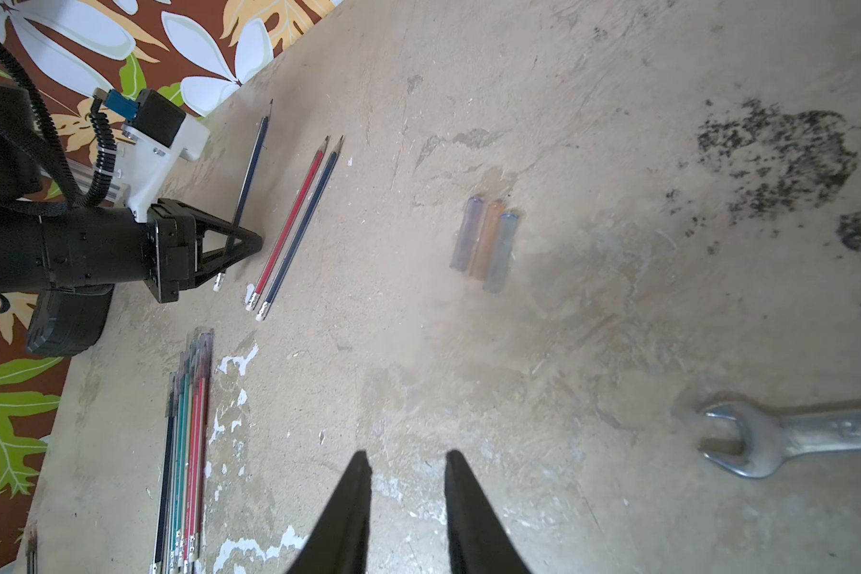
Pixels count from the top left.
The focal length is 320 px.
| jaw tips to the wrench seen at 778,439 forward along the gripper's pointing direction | 0.025m |
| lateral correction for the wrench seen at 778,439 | 0.143m right |
